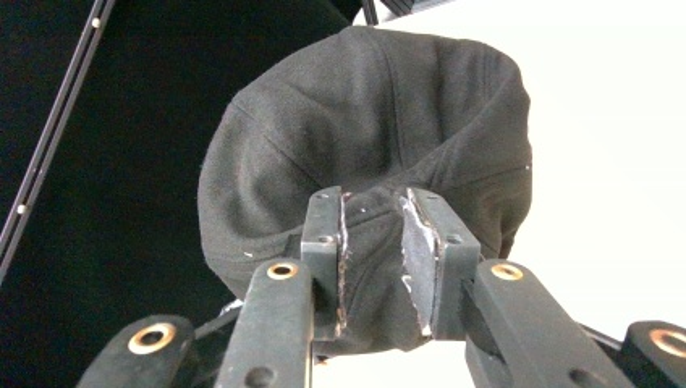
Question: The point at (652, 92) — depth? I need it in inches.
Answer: 13 in

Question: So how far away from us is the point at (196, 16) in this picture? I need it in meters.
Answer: 1.00 m

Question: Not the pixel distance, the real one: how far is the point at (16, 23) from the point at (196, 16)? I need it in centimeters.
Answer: 40 cm

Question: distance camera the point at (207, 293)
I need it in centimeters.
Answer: 128 cm

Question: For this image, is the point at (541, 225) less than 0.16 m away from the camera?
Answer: no

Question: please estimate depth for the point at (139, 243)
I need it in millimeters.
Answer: 1100 mm

